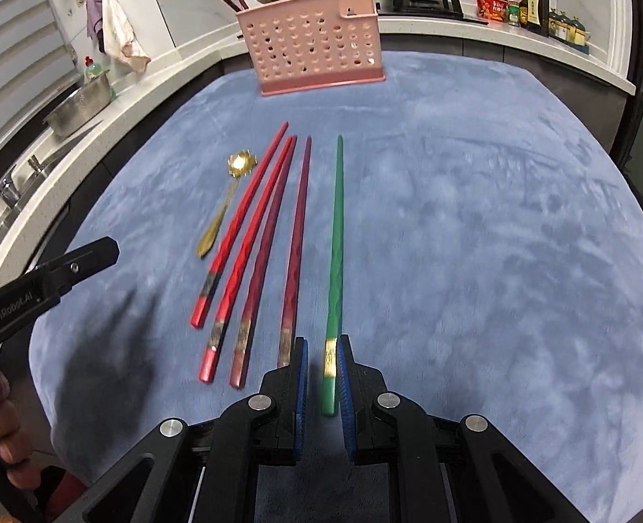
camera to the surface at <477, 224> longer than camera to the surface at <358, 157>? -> No.
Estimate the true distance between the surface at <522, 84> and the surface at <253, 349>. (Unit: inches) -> 21
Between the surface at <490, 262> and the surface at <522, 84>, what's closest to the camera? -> surface at <490, 262>
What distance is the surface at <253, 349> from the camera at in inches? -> 6
